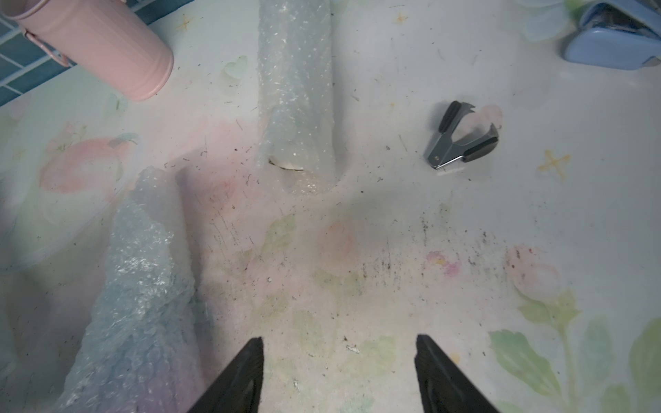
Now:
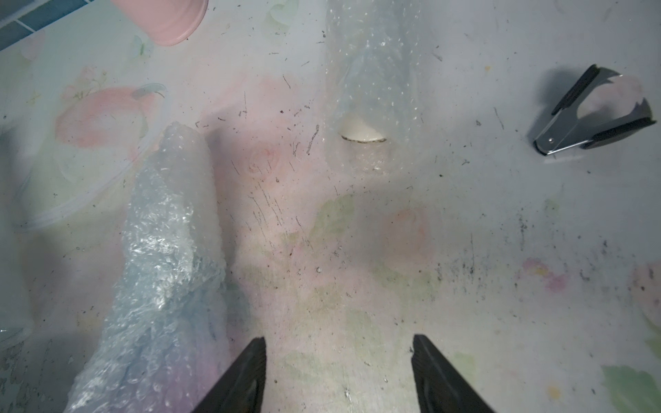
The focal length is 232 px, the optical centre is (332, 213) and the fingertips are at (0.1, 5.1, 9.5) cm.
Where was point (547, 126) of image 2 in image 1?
[433, 147]
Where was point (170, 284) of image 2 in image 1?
[150, 296]
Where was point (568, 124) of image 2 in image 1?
[446, 145]
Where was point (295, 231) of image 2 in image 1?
[249, 249]
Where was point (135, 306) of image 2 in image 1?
[118, 318]
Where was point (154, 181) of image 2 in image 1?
[137, 214]
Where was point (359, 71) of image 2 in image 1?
[276, 120]
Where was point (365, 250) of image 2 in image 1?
[306, 259]
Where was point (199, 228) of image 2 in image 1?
[173, 250]
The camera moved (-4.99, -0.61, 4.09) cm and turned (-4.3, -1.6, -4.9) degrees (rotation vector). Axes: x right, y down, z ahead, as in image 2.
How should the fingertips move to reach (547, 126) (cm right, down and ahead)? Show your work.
Same point in image 1: (433, 147)
Lens distortion: small
With the camera's turn undone = (433, 147) rotated by (4.3, 1.6, 4.9) degrees = (450, 136)
Shift in x = 450 - 547 = -97 px
Pixels from centre = 450 - 332 = 118 px
Depth = (focal length * move right - pixels from centre * move ahead) / shift = (232 * (-4.99) - 118 * 4.09) / (-97) = (-1157.68 - 482.62) / (-97) = -1640.3 / (-97) = 16.9 cm
Right of the camera ~ 15.6 cm
Down from the camera ~ -6.0 cm
Offset = (right, down, depth) - fingertips = (15.6, -6.0, 16.9) - (0.1, 5.1, 9.5) = (15.5, -11.1, 7.4) cm
Between the fingers? no
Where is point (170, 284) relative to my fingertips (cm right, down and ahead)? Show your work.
Same point in image 1: (150, 296)
Lens distortion: small
With the camera's turn undone = (150, 296) rotated by (4.3, 1.6, 4.9) degrees = (158, 261)
Shift in y = 261 - 284 = -23 px
Pixels from centre = 261 - 213 = 48 px
Depth = (focal length * move down - pixels from centre * move ahead) / shift = (232 * (-0.61) - 48 * 4.09) / (-23) = (-141.52 - 196.32) / (-23) = -337.84 / (-23) = 14.7 cm
Right of the camera ~ -10.3 cm
Down from the camera ~ 4.2 cm
Offset = (right, down, depth) - fingertips = (-10.3, 4.2, 14.7) - (0.1, 5.1, 9.5) = (-10.4, -0.9, 5.2) cm
Between the fingers? no
